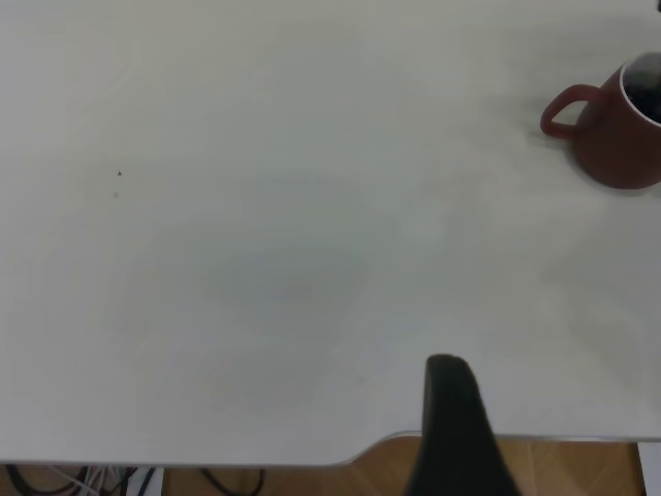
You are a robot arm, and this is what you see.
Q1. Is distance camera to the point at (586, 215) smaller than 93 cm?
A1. Yep.

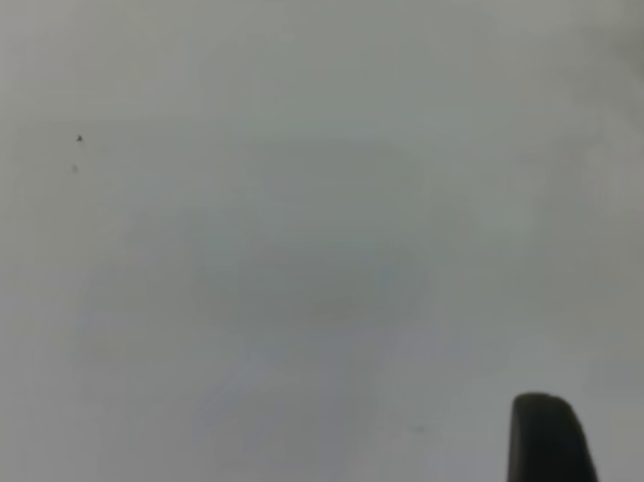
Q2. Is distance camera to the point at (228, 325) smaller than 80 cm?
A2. Yep.

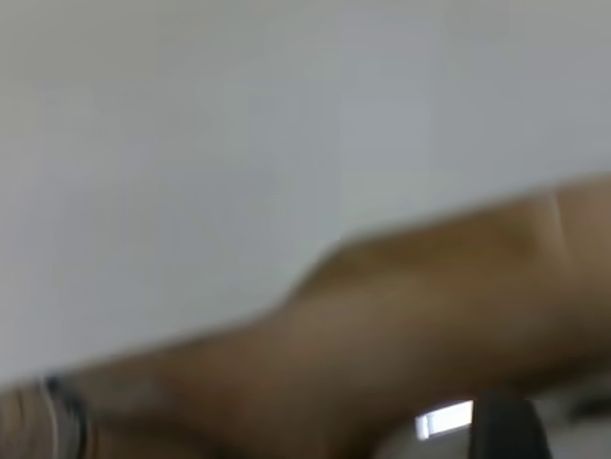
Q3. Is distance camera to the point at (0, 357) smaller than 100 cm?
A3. Yep.

